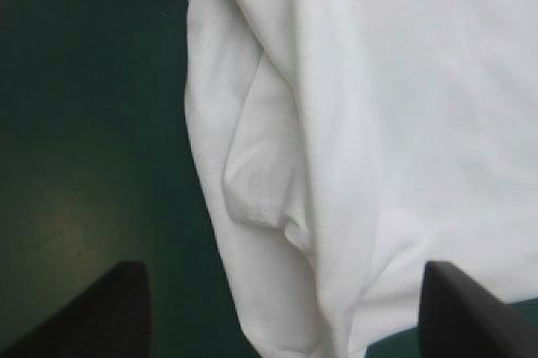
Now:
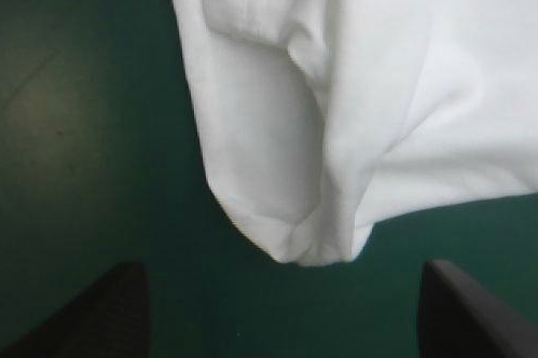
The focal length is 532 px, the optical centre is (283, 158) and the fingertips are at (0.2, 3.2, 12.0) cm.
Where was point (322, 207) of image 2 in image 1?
[324, 340]
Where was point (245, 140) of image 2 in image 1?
[265, 295]
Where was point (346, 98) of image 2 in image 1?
[326, 263]
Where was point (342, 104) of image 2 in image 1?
[324, 267]
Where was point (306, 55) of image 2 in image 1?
[297, 237]
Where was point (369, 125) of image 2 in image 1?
[344, 279]
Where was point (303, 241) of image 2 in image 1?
out of view
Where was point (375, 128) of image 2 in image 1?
[349, 280]
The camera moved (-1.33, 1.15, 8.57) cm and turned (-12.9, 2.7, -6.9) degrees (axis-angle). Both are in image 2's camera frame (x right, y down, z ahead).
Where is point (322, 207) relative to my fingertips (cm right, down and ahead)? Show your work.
Same point in image 1: (324, 340)
Lens distortion: small
Without the rotation = (324, 340) rotated by (12.9, -2.7, 6.9) degrees = (283, 216)
Parallax in x = 283 - 322 = -39 px
Pixels from centre = 283 - 283 = 0 px
Depth = (focal length * move right - pixels from centre * move ahead) / parallax = (532 * (-1.33) - 0 * 8.57) / (-39) = (-707.56 - 0) / (-39) = -707.56 / (-39) = 18.1 cm
Right of the camera = (x - centre x) * depth / focal length = (322 - 283) * 18.1 / 532 = 1.3 cm
Down from the camera = (y - centre y) * depth / focal length = (207 - 158) * 18.1 / 532 = 1.7 cm
From the fingertips = (right, down, depth) - fingertips = (1.3, 1.7, 18.1) - (0.2, 3.2, 12.0) = (1.1, -1.5, 6.1) cm
Between the fingers? no
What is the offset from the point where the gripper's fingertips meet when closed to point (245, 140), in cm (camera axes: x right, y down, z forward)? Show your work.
Same point in image 1: (265, 295)
Lens distortion: small
Without the rotation = (265, 295) rotated by (12.9, -2.7, 6.9) degrees = (232, 168)
Parallax in y = 168 - 140 = 28 px
Pixels from centre = 168 - 158 = 10 px
Depth = (focal length * move down - pixels from centre * move ahead) / parallax = (532 * 1.15 - 10 * 8.57) / 28 = (611.8 - 85.7) / 28 = 526.1 / 28 = 18.8 cm
Right of the camera = (x - centre x) * depth / focal length = (245 - 283) * 18.8 / 532 = -1.3 cm
Down from the camera = (y - centre y) * depth / focal length = (140 - 158) * 18.8 / 532 = -0.6 cm
From the fingertips = (right, down, depth) - fingertips = (-1.3, -0.6, 18.8) - (0.2, 3.2, 12.0) = (-1.5, -3.8, 6.8) cm
Between the fingers? no
